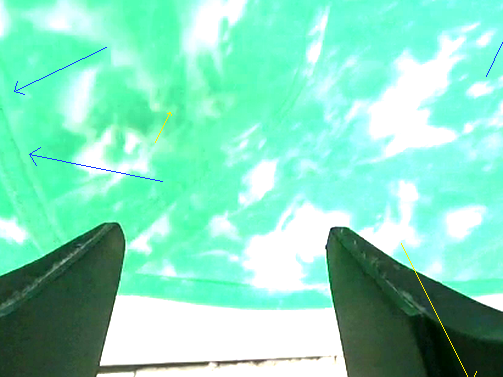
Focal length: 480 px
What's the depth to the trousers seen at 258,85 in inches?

10.4 inches.

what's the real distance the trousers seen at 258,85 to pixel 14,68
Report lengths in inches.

4.9 inches.

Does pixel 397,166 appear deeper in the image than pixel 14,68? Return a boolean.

True

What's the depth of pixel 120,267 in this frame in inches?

5.8 inches.

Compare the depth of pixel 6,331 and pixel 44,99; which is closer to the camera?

Pixel 6,331.

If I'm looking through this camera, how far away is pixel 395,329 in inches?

3.4 inches.

